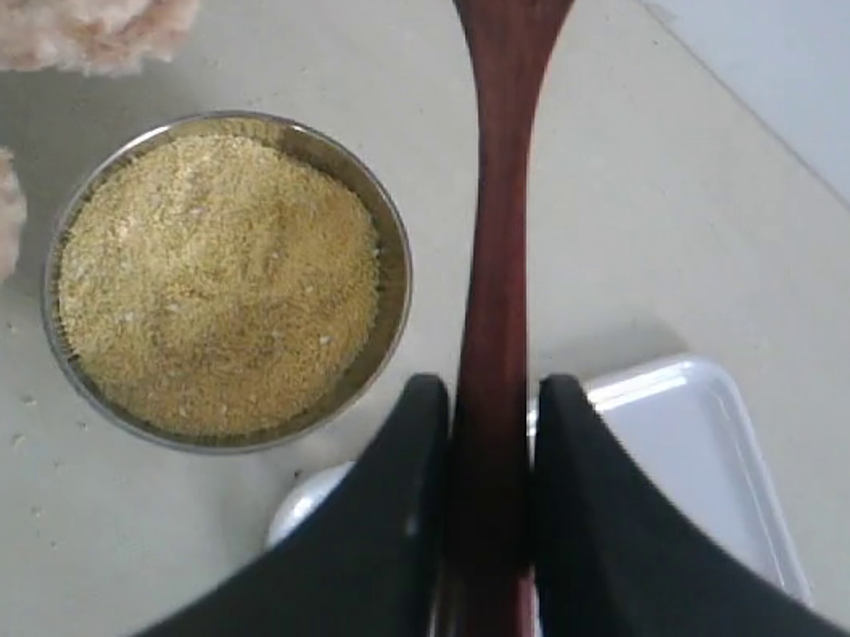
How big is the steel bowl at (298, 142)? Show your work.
True span ≈ 13.5 cm
Edge pixels: (99, 411), (354, 156)
Apparent span = √((354 - 99)² + (411 - 156)²) = 361 px
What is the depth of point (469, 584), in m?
0.095
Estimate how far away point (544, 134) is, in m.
0.454
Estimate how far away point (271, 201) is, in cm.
34.7
